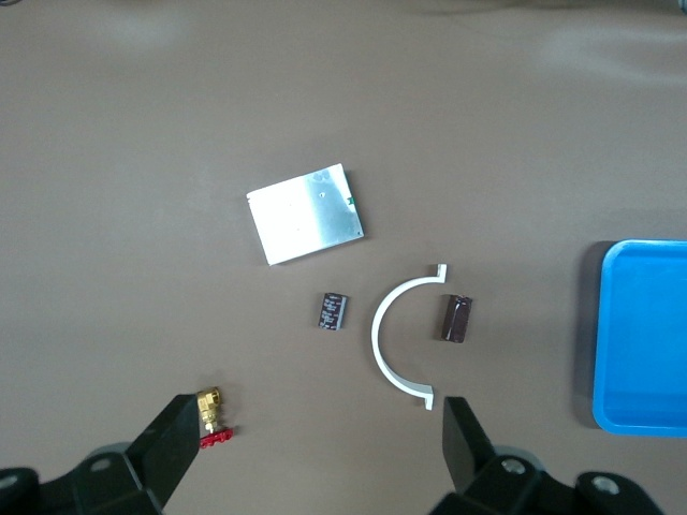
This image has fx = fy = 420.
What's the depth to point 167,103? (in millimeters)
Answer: ~572mm
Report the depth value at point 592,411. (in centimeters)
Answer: ~58.3cm
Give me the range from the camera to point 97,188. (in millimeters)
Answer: ~580mm
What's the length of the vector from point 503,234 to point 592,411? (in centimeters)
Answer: ~28.2cm
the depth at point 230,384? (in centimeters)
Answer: ~59.2cm
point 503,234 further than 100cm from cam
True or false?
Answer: false
